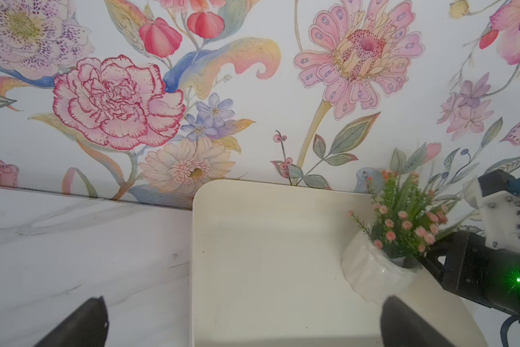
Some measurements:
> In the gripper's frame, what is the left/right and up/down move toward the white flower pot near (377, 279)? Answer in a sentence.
It's 18.7 cm right and 23.4 cm down.
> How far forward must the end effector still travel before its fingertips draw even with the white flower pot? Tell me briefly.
21.5 cm more.
